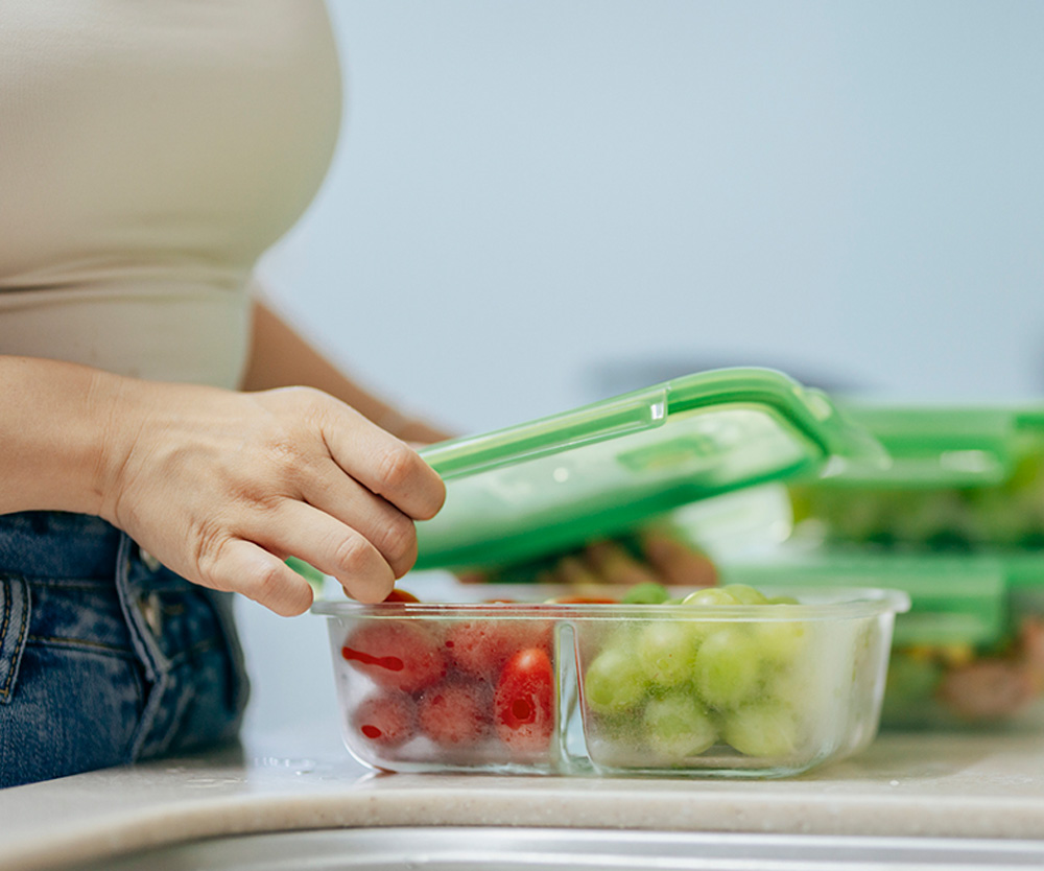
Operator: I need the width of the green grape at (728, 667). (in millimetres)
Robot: 27 millimetres
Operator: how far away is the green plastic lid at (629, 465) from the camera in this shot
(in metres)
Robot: 0.636 metres
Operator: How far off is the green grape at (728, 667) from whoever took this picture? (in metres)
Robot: 0.517 metres
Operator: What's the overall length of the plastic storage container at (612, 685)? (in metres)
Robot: 0.184 metres
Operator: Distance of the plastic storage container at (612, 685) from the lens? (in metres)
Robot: 0.524 metres
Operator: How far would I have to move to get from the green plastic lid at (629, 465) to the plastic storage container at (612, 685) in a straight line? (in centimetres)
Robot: 13.3 centimetres
